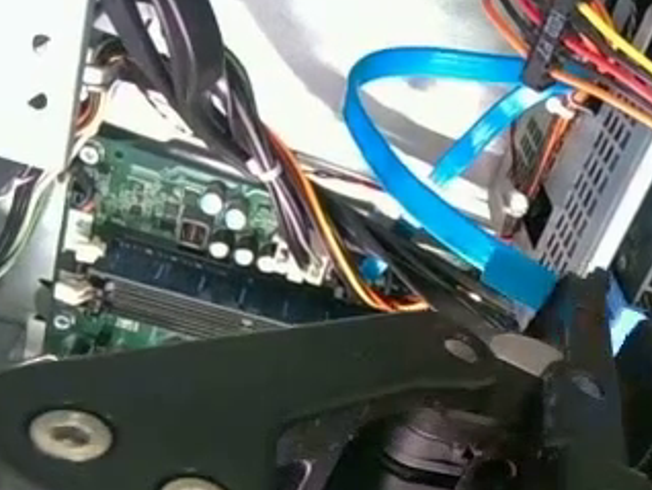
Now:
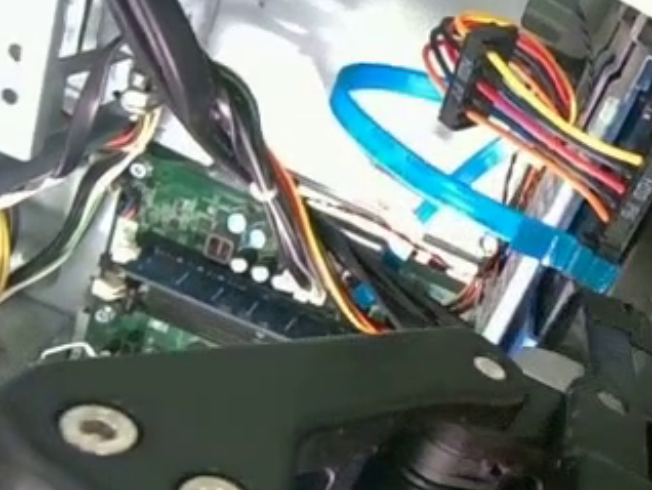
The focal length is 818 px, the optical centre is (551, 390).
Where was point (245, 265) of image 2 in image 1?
[225, 249]
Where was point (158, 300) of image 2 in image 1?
[128, 297]
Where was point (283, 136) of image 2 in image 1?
hidden
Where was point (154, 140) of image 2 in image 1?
[105, 120]
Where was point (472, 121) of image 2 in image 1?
[556, 81]
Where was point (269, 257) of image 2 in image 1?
[248, 237]
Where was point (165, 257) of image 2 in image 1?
[132, 250]
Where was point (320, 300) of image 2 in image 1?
[318, 279]
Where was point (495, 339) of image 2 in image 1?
hidden
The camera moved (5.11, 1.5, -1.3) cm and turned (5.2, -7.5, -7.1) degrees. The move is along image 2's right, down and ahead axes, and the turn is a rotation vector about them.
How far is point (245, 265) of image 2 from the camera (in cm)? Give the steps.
Match in image 1: (225, 249)
Lens distortion: small
Without the rotation = (225, 249) rotated by (-5.2, 7.5, 7.1) degrees = (361, 298)
Disparity in x = 361 - 245 = 116 px
Pixels from centre = 361 - 551 = -190 px
Depth = (focal length * move right - pixels from centre * move ahead) / disparity = (818 * 5.11 - (-190) * (-1.3)) / 116 = (4179.98 - 247) / 116 = 3932.98 / 116 = 33.9 cm
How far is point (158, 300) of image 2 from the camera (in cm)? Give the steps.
Match in image 1: (128, 297)
Lens distortion: small
Without the rotation = (128, 297) rotated by (-5.2, 7.5, 7.1) degrees = (268, 333)
Disparity in x = 268 - 158 = 110 px
Pixels from centre = 268 - 551 = -283 px
Depth = (focal length * move right - pixels from centre * move ahead) / disparity = (818 * 5.11 - (-283) * (-1.3)) / 110 = (4179.98 - 367.9) / 110 = 3812.08 / 110 = 34.7 cm
